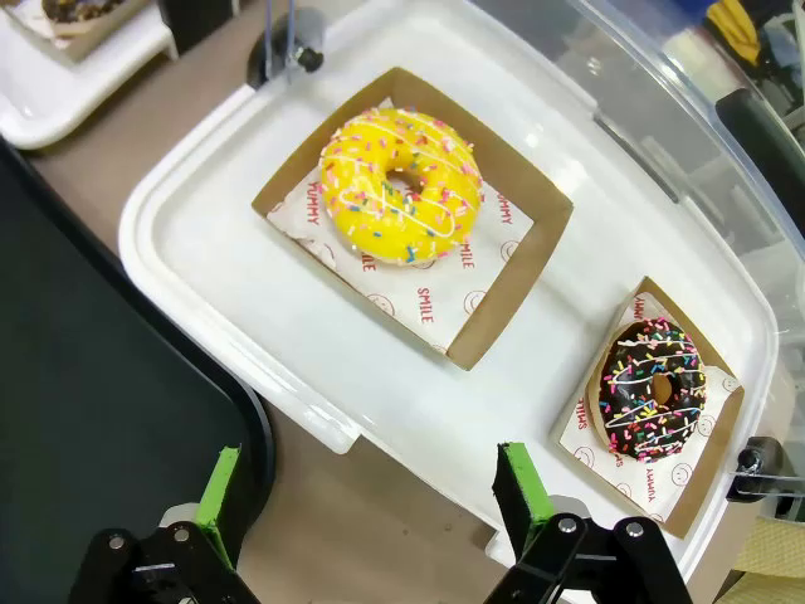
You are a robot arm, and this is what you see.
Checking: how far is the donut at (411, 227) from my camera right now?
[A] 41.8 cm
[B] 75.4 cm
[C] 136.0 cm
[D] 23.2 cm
D
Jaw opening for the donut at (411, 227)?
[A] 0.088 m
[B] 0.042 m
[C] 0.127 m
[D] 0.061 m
A
